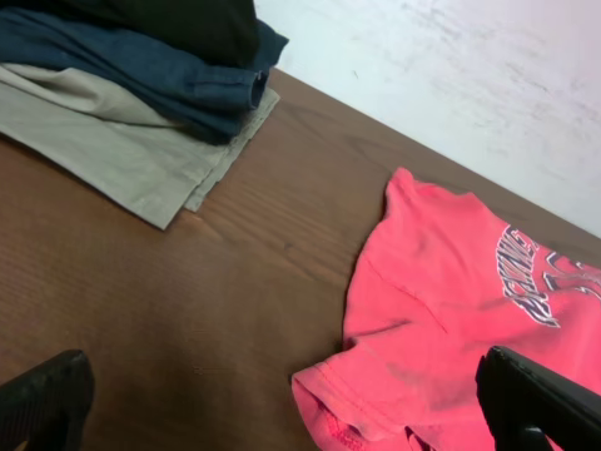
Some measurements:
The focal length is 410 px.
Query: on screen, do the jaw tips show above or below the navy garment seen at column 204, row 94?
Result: below
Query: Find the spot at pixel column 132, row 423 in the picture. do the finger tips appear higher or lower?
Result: higher
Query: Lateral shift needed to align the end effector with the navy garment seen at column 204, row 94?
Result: 2.4 inches left
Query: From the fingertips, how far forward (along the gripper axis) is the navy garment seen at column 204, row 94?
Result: 9.4 inches
